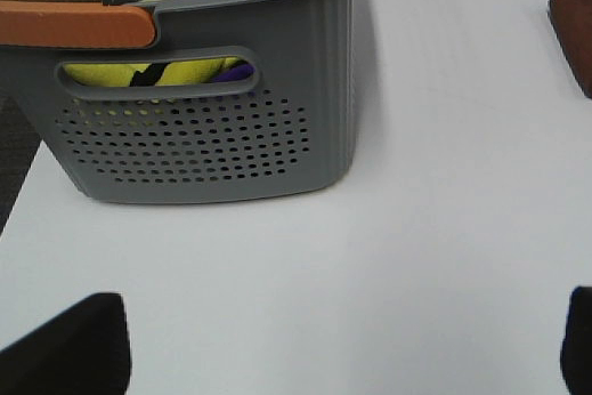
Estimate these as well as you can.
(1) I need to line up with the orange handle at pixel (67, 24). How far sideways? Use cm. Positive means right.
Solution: -14.0
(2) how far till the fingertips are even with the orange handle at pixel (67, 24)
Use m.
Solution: 0.204
